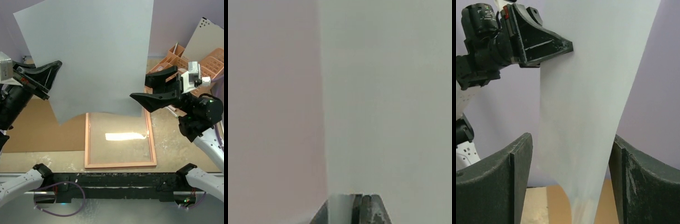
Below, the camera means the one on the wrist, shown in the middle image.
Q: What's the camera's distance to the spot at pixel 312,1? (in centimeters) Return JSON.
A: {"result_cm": 81.8}
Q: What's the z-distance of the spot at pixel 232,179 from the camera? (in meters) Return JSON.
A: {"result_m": 0.866}
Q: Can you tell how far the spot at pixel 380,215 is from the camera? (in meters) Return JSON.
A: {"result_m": 0.120}
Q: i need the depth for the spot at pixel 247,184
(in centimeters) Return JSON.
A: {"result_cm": 89.0}
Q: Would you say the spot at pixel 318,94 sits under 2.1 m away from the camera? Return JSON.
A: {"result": true}
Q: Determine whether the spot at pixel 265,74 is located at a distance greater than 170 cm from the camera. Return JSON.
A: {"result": false}
